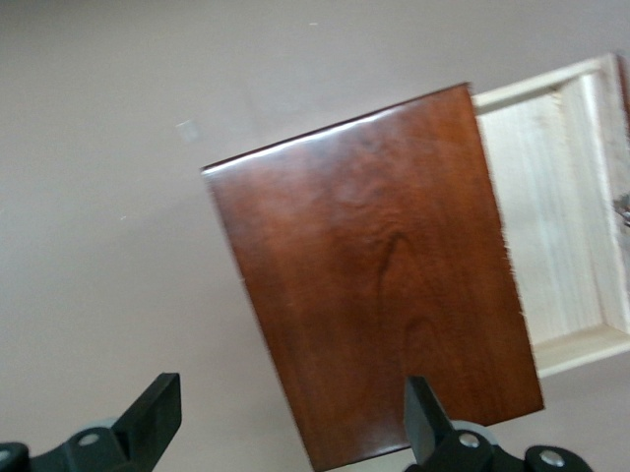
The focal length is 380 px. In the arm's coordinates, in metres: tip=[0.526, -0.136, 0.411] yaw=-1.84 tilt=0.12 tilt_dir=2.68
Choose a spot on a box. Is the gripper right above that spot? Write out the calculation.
Box: pixel (375, 265)
Going straight down, the gripper lands at: (312, 261)
Gap right in the picture ≈ 0.061 m
Gap up in the picture ≈ -0.005 m
Picture right, in the arm's axes = (cos(yaw), sin(yaw)) = (cos(-1.84), sin(-1.84)) = (-0.266, -0.964)
Picture up, in the arm's axes = (-sin(yaw), cos(yaw)) = (0.964, -0.266)
Move = gap right × picture right + gap up × picture up = 0.061 × (-0.266, -0.964) + (-0.005) × (0.964, -0.266) = (-0.021, -0.057) m
Goal = tip + move = (0.526, -0.136) + (-0.021, -0.057) = (0.505, -0.193) m
Length of the move = √((-0.021)² + (-0.057)²) = 0.061 m
Lined up (within 0.02 m)? 0.061 ≥ 0.02, so no
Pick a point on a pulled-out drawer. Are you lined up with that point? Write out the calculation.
Pulled-out drawer: pixel (560, 206)
Going straight down, the gripper lands at: (312, 261)
Gap right in the picture ≈ 0.295 m
Gap up in the picture ≈ 0.038 m
Picture right, in the arm's axes = (cos(yaw), sin(yaw)) = (cos(-1.84), sin(-1.84)) = (-0.266, -0.964)
Picture up, in the arm's axes = (-sin(yaw), cos(yaw)) = (0.964, -0.266)
Move = gap right × picture right + gap up × picture up = 0.295 × (-0.266, -0.964) + 0.038 × (0.964, -0.266) = (-0.042, -0.294) m
Goal = tip + move = (0.526, -0.136) + (-0.042, -0.294) = (0.484, -0.430) m
Length of the move = √((-0.042)² + (-0.294)²) = 0.297 m
Lined up (within 0.02 m)? 0.297 ≥ 0.02, so no
